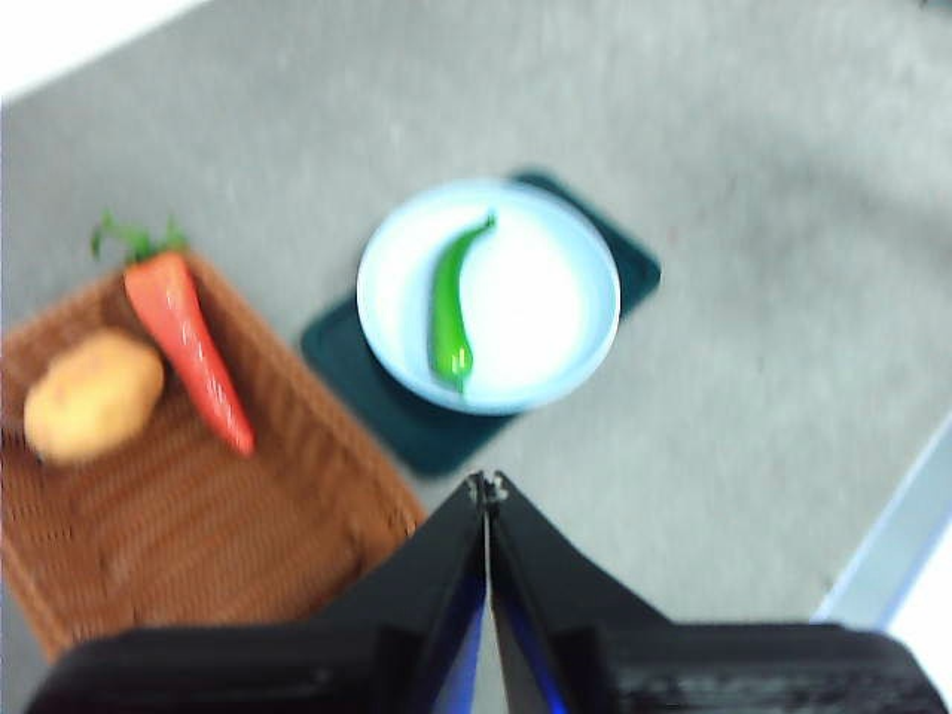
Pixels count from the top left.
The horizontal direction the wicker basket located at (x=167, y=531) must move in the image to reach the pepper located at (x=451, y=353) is right.
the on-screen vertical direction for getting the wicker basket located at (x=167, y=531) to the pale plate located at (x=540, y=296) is up
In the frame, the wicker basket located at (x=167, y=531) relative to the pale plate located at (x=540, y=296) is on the left.
